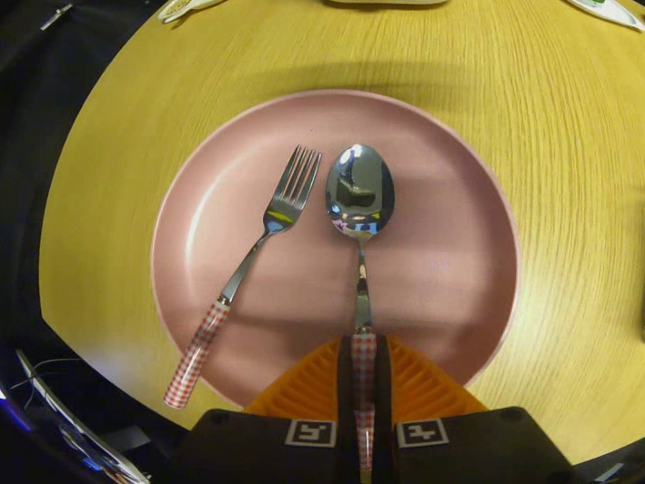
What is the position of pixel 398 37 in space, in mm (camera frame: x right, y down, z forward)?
(51, -181, 174)

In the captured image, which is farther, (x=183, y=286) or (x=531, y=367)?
(x=183, y=286)

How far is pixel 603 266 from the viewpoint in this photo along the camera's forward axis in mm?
120

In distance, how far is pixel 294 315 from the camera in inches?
6.38

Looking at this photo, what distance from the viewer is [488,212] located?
0.435 ft

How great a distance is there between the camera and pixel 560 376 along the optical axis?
11.9 centimetres

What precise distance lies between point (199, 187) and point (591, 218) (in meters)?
0.25

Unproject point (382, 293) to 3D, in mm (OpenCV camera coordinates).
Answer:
(31, 31, 152)

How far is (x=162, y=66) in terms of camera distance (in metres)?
0.25

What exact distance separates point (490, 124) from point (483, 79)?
0.144 feet

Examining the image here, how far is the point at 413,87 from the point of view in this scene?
166 mm

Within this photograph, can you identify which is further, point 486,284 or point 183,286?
point 183,286

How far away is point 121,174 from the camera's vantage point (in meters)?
0.23

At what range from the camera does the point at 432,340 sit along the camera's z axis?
0.459 feet

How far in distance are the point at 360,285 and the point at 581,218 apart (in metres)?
0.14

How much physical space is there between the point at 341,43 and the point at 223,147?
13.5cm
